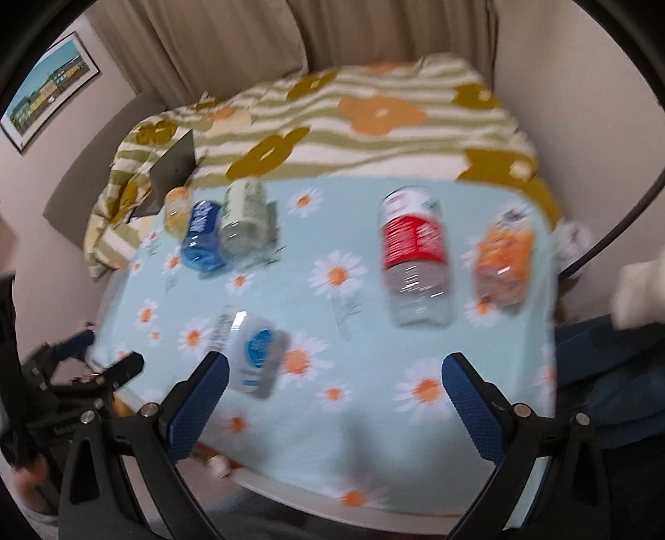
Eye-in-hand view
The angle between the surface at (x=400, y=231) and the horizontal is 27°.
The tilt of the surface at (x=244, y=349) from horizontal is 59°.
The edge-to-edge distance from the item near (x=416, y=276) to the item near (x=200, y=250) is 19.8 centimetres.
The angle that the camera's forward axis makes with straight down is 31°.
